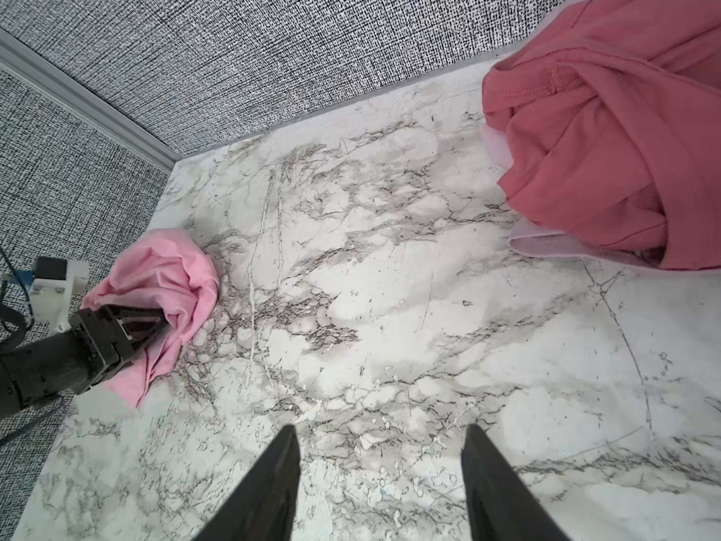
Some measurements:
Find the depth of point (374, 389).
about 29.5 centimeters
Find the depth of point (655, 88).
about 16.8 centimeters
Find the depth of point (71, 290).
about 39.4 centimeters
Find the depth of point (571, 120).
about 20.3 centimeters
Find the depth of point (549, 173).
about 20.2 centimeters
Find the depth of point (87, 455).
about 49.6 centimeters
